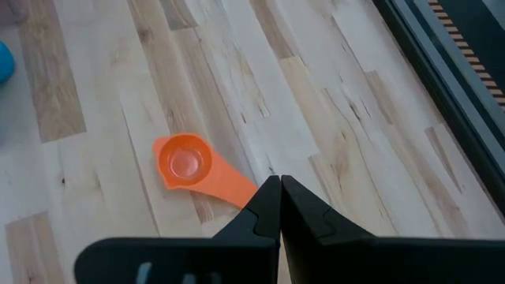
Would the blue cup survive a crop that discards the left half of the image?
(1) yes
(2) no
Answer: 2
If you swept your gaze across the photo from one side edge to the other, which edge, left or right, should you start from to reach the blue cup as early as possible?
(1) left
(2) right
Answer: 1
